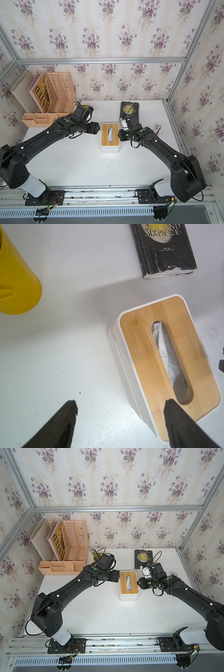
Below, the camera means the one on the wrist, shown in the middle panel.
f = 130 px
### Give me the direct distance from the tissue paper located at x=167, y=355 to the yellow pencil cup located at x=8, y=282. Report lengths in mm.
My estimate is 253 millimeters.

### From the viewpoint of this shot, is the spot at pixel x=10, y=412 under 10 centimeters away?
No

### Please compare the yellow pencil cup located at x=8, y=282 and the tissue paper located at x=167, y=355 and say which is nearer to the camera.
It's the yellow pencil cup.

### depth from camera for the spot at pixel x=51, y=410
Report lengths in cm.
I'd say 23.5 centimeters.

